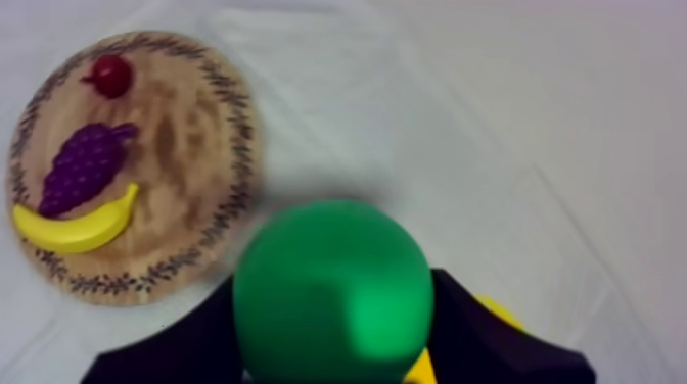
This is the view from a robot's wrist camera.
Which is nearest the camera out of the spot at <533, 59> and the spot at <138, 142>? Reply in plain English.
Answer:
Depth-wise, of the spot at <533, 59> and the spot at <138, 142>, the nearer is the spot at <138, 142>.
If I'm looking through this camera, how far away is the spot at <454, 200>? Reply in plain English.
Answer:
The spot at <454, 200> has a depth from the camera of 42.3 cm.
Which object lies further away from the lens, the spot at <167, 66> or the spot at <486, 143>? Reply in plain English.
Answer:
Of the two, the spot at <167, 66> and the spot at <486, 143>, the farther is the spot at <486, 143>.
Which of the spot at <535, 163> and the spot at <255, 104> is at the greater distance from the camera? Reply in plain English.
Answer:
Out of the spot at <535, 163> and the spot at <255, 104>, the one further from the camera is the spot at <535, 163>.
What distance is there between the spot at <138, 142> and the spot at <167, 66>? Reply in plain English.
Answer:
The distance from the spot at <138, 142> to the spot at <167, 66> is 8.9 cm.
